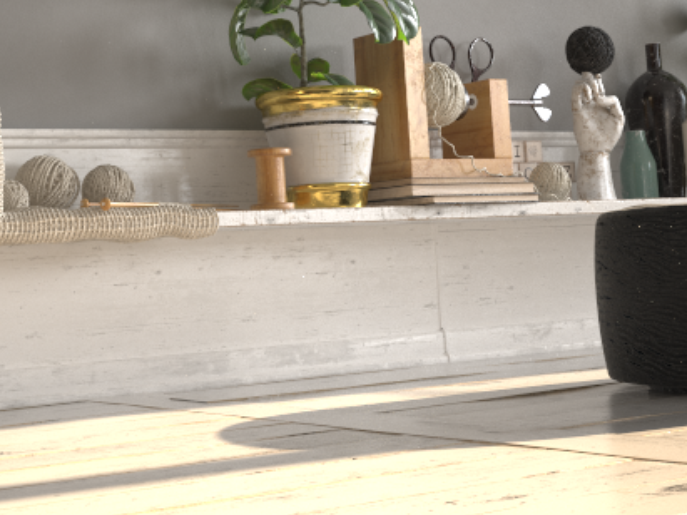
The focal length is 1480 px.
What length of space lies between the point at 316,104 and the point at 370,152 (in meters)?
0.19

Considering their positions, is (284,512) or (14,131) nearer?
(284,512)

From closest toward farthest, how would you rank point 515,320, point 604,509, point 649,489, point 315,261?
point 604,509, point 649,489, point 315,261, point 515,320

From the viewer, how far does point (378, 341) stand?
12.3ft

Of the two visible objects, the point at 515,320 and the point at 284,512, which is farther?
the point at 515,320

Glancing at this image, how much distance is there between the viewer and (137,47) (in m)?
3.41

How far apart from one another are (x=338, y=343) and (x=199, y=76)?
744 millimetres

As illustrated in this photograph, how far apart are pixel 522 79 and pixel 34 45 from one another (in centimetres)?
146

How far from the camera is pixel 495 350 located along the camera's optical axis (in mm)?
3977

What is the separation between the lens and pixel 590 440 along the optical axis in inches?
83.5

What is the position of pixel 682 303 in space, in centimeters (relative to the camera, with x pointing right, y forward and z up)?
(59, 264, -8)

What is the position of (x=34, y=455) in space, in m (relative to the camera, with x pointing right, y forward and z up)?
(-0.47, 2.29, -0.30)

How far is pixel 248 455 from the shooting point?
216 cm

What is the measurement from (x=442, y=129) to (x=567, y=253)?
0.58 m

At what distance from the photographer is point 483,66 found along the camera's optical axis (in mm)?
4026

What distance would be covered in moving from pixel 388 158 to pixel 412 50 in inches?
10.5

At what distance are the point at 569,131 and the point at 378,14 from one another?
1038 millimetres

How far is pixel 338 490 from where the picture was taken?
5.88 ft

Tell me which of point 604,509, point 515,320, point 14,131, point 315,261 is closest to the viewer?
point 604,509

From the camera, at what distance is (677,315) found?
2.65 metres

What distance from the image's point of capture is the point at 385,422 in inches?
98.5

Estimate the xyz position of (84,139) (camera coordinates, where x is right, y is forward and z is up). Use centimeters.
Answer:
(-58, 331, 26)

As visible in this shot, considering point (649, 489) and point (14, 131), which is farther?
point (14, 131)
